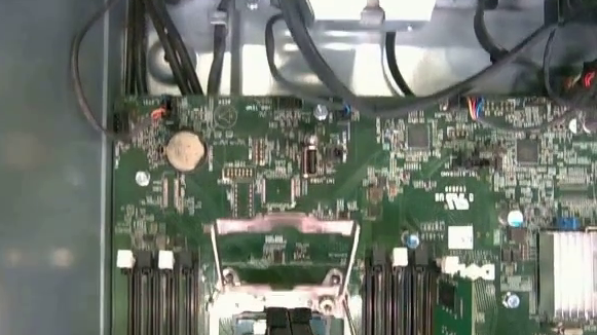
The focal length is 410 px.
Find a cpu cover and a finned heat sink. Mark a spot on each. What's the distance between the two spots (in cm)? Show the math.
Cpu cover: pixel (285, 224), depth: about 21.5 cm
Finned heat sink: pixel (566, 271), depth: about 20.3 cm
Offset in the image plane: about 14.3 cm
Depth offset = 21.5 - 20.3 = 1.2 cm
Straight-line distance = sqrt(offset in the image plane^2 + depth offset^2) = sqrt(14.3^2 + 1.2^2) = 14.4 cm
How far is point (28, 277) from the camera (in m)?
0.147
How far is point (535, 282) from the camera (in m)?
0.212
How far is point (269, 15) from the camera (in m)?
0.231
